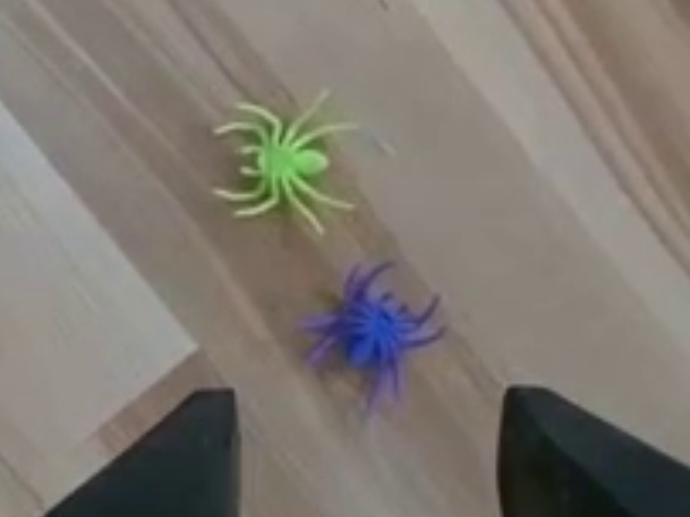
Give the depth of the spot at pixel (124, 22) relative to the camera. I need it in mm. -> about 253 millimetres
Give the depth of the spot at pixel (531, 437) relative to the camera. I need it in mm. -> about 97 millimetres
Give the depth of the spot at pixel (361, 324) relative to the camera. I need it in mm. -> about 260 millimetres
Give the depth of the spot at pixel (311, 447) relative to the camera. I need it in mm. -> about 262 millimetres
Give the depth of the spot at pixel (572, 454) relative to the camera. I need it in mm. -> about 90 millimetres
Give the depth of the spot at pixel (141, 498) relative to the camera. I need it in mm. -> about 79 millimetres
